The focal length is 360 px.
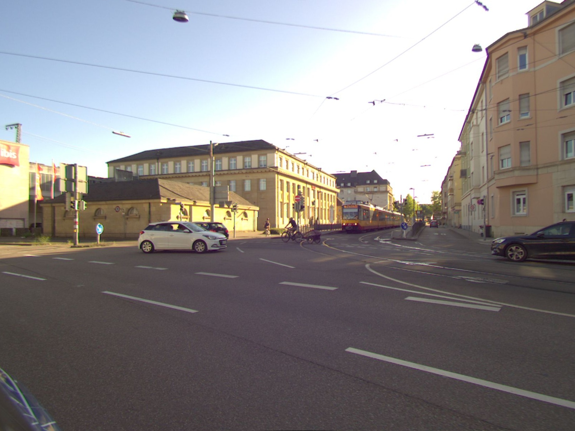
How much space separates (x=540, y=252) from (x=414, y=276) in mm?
6166

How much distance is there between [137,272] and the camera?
34.7ft

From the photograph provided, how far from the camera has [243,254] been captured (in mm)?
15679

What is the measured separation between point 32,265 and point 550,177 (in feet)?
95.2

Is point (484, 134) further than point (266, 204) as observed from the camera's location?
No

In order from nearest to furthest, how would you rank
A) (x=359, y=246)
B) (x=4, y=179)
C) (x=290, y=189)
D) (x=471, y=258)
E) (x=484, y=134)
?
(x=471, y=258), (x=359, y=246), (x=484, y=134), (x=4, y=179), (x=290, y=189)

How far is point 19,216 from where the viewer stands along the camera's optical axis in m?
46.4

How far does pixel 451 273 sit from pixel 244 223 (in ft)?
137

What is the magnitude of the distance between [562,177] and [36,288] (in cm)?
2776

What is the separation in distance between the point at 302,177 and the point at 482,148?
120 ft

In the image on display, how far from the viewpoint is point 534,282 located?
7503 mm

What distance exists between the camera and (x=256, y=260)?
12.9 meters

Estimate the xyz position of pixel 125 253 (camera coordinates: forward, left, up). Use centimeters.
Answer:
(1737, 764, -176)

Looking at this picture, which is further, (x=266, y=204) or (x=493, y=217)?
(x=266, y=204)

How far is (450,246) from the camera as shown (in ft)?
71.5

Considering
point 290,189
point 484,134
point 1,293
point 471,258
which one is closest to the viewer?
point 1,293

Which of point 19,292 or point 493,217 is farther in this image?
point 493,217

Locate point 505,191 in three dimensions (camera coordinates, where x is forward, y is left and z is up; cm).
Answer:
(2706, -1695, 180)

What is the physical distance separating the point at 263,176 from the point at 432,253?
4559 cm

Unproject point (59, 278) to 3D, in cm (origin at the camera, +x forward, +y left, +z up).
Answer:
(984, 604, -163)

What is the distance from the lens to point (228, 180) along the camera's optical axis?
204 ft

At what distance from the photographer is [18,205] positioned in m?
46.3

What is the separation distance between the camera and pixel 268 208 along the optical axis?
59.1m
